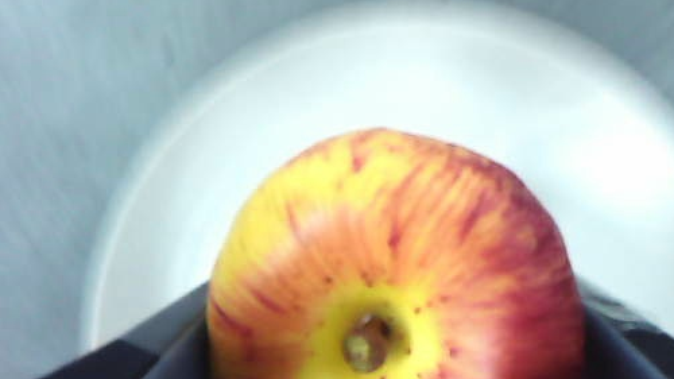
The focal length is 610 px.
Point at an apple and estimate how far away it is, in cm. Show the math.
Position in the image: (394, 296)
Edge pixels: (208, 310), (581, 310)
Size in the image = 581 - 208 = 373 px
Actual size ~ 6.4 cm
Distance from the camera = focal length * actual size / size in the image = 610 * 6.4 / 373 = 10.5 cm
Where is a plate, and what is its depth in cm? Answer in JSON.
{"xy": [492, 80], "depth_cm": 23.4}
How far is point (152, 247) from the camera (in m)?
0.232
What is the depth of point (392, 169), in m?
0.102
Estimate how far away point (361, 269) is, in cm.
9.8
